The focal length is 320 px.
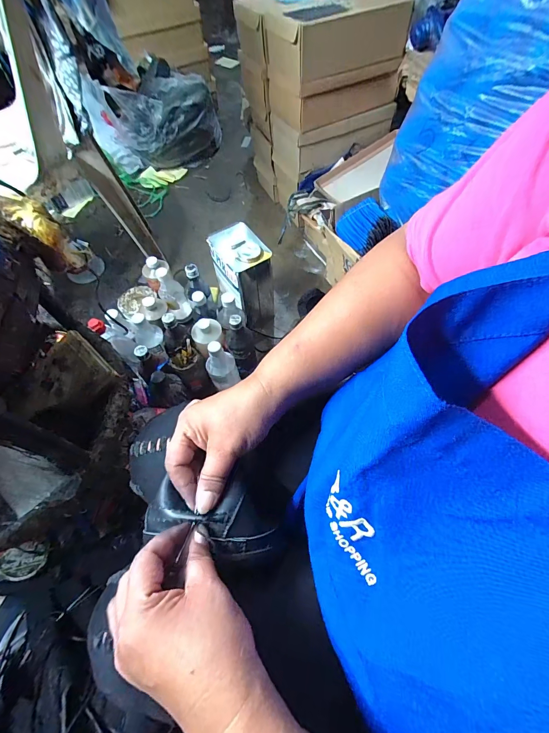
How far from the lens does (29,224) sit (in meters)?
0.366

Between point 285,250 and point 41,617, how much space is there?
1.069m

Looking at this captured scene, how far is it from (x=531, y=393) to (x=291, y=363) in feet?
0.559

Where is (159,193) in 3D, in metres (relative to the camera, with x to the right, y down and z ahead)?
(-0.439, -0.659, 1.237)

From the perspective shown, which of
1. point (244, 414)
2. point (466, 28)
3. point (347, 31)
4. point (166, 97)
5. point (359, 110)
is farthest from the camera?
point (166, 97)

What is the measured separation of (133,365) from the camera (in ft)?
2.649

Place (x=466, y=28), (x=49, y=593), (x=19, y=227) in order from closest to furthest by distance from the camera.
(x=19, y=227) → (x=466, y=28) → (x=49, y=593)

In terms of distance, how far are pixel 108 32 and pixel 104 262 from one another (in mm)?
629

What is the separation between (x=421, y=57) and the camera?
2.603 feet

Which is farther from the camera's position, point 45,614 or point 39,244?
point 45,614

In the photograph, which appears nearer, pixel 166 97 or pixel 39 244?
pixel 39 244

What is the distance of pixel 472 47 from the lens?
52.4cm

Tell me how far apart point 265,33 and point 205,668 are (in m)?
1.161

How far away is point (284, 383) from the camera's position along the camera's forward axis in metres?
0.280

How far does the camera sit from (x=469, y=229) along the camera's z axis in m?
0.215

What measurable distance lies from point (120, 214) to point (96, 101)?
2.183 ft

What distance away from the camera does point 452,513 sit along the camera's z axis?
15.0cm

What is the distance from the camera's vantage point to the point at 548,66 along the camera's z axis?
1.507 ft

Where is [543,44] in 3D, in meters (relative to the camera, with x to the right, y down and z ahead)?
(0.380, -0.454, 0.456)

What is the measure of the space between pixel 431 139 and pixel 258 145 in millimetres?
644

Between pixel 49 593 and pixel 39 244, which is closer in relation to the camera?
pixel 39 244

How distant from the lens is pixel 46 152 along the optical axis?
0.652 meters

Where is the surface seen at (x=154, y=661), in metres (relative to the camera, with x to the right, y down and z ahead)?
(-0.068, 0.167, 0.184)
